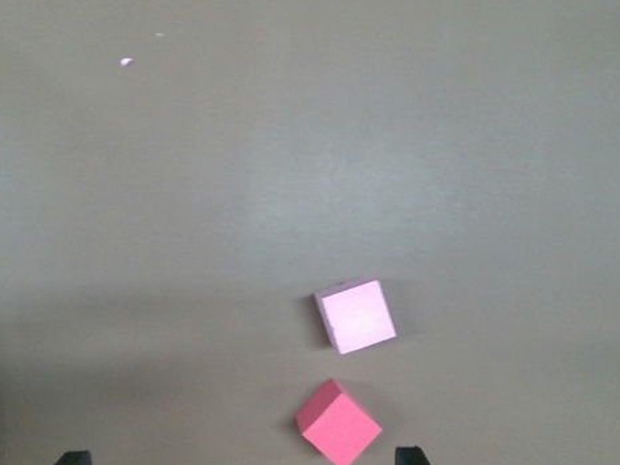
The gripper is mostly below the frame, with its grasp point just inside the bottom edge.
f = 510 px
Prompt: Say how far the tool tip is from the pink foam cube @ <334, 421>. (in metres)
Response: 0.373 metres

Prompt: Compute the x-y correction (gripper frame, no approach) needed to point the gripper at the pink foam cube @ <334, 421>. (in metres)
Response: 0.069 metres right, 0.136 metres down

